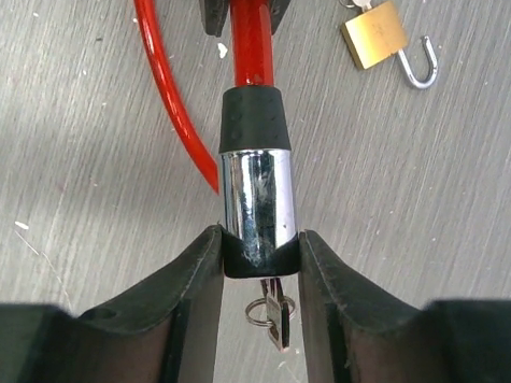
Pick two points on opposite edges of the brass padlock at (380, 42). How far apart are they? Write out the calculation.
Actual span ≈ 5.0 cm
Endpoints: (357, 67), (401, 22)
Span in the image = √((401 − 357)² + (67 − 22)²) = 63 px
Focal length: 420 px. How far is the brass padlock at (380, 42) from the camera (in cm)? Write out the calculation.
Distance from the camera = focal length × actual span ÷ span in the image = 420 × 5.0 ÷ 63 = 33.3 cm
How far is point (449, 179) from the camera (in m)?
0.396
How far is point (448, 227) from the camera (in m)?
0.403
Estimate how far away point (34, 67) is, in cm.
27.2
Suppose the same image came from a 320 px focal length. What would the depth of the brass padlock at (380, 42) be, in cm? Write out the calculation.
Distance from the camera = focal length × actual span ÷ span in the image = 320 × 5.0 ÷ 63 = 25.4 cm
